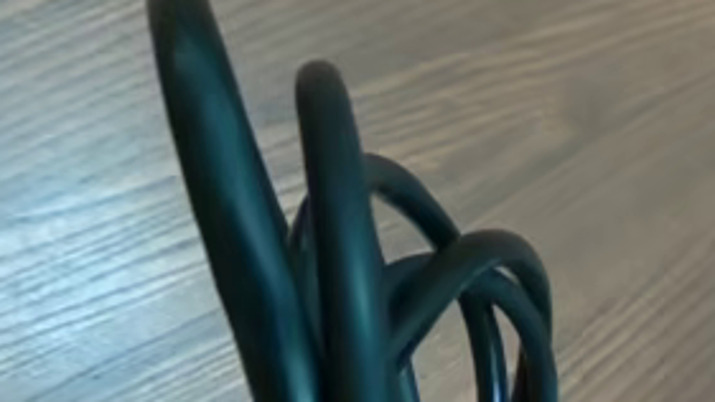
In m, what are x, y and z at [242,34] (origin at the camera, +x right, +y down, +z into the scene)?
(-0.058, -0.084, 0.417)

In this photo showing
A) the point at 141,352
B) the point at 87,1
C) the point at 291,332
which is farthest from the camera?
the point at 87,1

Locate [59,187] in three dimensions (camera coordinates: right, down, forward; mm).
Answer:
(-131, -6, 360)

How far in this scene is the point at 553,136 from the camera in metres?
0.480

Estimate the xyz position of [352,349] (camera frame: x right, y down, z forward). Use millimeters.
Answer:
(-1, 13, 75)

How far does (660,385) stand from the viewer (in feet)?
1.519

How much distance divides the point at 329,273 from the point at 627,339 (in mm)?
422

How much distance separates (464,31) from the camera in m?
0.474

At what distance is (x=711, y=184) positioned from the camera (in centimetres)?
52.0

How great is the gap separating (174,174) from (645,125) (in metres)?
0.293

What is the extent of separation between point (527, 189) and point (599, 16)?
0.136 metres

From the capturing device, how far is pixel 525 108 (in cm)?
47.7

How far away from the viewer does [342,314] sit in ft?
0.247

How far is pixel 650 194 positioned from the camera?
0.497 metres

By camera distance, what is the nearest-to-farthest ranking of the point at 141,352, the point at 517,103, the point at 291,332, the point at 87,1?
the point at 291,332 → the point at 141,352 → the point at 87,1 → the point at 517,103

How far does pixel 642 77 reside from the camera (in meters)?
0.522

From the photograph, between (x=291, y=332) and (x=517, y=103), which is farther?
(x=517, y=103)

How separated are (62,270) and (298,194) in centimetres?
11.7

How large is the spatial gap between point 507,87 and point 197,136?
0.417 meters

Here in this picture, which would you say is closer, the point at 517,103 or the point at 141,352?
the point at 141,352

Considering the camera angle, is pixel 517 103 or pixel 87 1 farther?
pixel 517 103

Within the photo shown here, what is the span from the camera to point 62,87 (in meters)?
0.373
